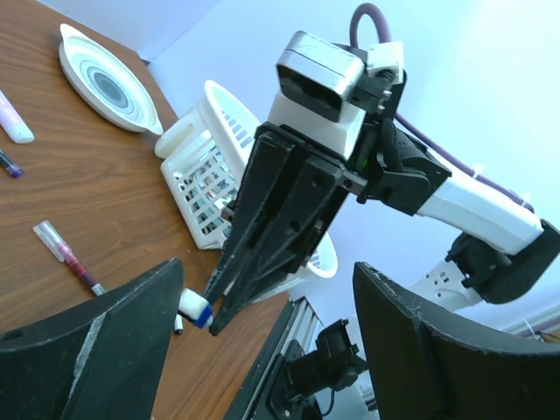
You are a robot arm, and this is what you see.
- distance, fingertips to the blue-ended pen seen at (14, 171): 34.5 cm
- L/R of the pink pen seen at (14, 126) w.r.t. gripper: Left
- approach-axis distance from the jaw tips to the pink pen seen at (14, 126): 24.0 cm
